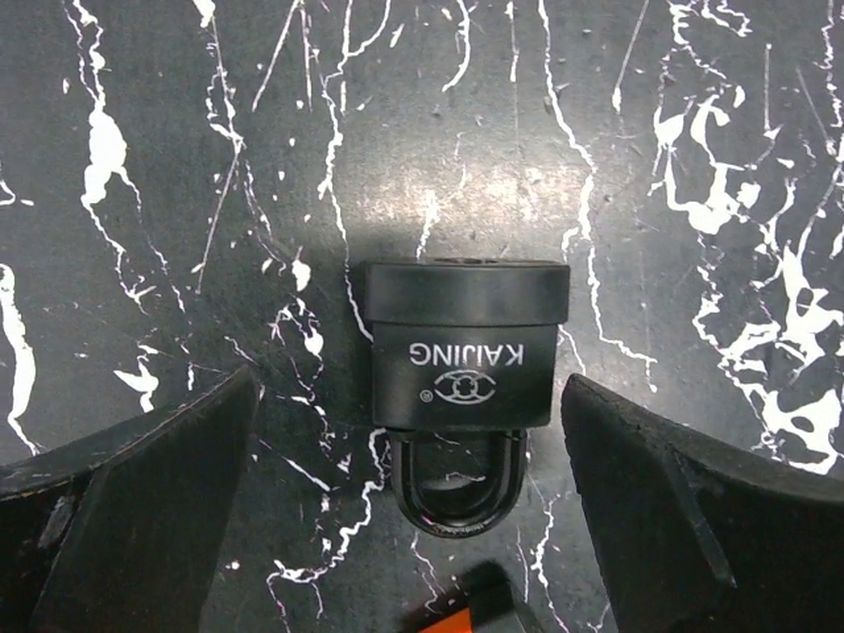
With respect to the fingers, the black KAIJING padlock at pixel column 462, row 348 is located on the right.
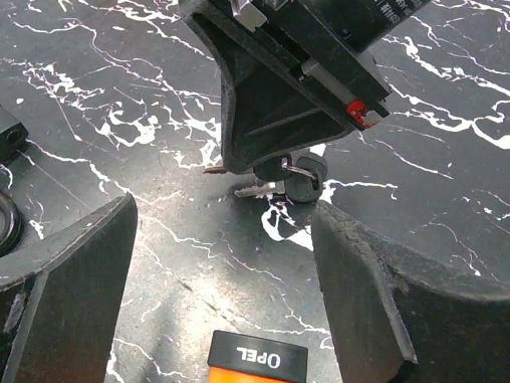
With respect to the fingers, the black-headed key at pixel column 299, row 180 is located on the right.
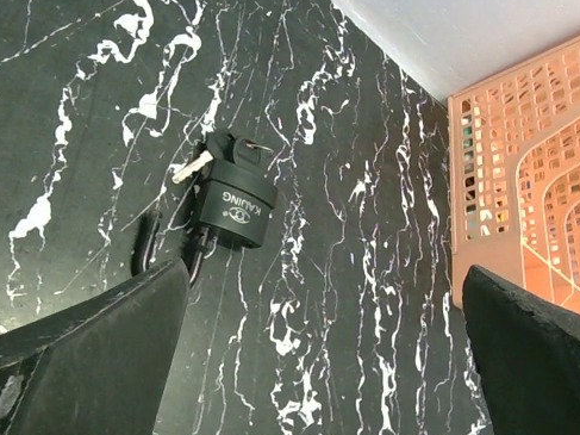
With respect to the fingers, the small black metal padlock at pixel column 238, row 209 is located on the left.
